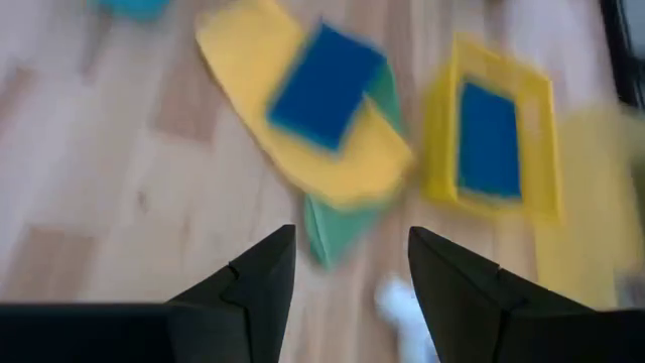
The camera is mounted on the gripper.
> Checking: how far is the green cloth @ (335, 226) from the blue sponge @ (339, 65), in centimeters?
13.2 centimeters.
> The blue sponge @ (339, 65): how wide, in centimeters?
5.8 centimeters.
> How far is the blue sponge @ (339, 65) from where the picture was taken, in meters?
0.270 meters.
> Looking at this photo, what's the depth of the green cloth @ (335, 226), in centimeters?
24.1 centimeters.
